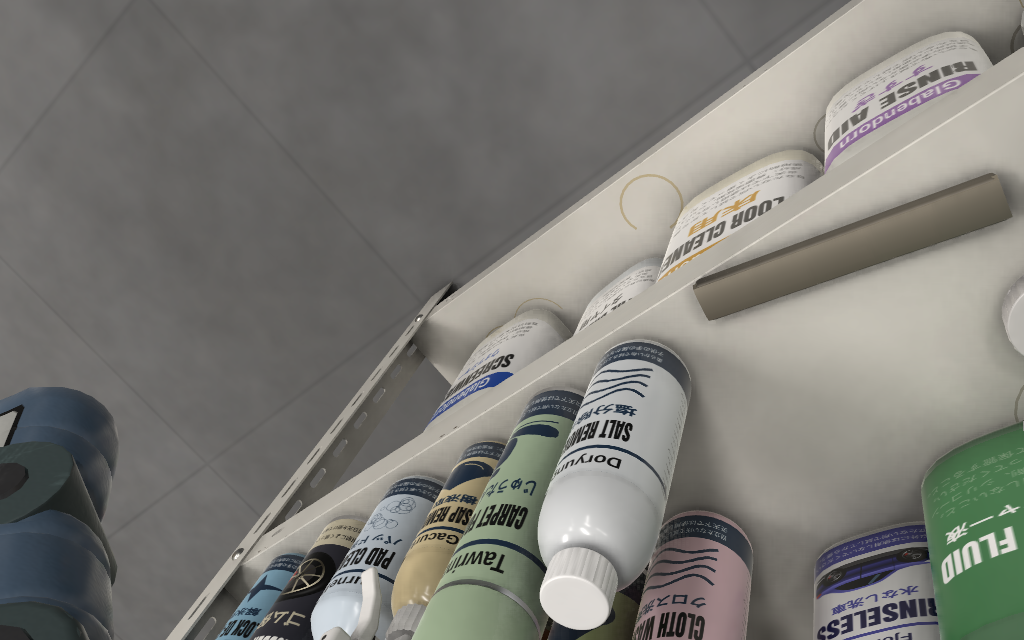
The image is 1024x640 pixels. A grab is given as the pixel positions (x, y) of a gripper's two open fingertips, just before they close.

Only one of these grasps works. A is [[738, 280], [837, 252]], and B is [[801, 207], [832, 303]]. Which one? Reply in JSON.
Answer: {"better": "B", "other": "too_narrow"}

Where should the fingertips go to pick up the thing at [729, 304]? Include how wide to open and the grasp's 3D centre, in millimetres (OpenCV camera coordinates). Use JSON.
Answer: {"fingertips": [[824, 210], [857, 284]], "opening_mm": 46, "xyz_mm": [174, -38, 508]}

